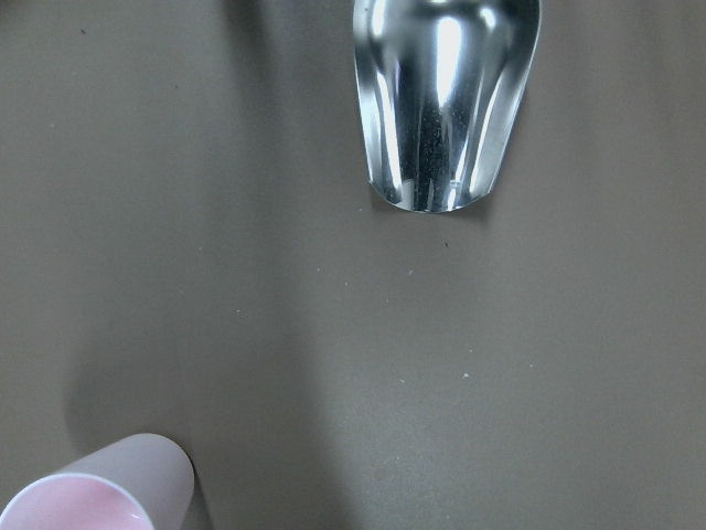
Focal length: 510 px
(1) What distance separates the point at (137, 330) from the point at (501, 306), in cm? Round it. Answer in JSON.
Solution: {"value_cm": 22}
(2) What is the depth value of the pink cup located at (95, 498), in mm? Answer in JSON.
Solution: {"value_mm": 295}
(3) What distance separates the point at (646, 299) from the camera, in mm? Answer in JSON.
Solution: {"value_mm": 304}
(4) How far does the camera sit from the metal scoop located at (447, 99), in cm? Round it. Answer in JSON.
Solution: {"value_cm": 27}
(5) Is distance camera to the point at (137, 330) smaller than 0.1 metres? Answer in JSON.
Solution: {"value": false}
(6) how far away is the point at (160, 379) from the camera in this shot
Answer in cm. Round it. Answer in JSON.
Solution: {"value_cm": 31}
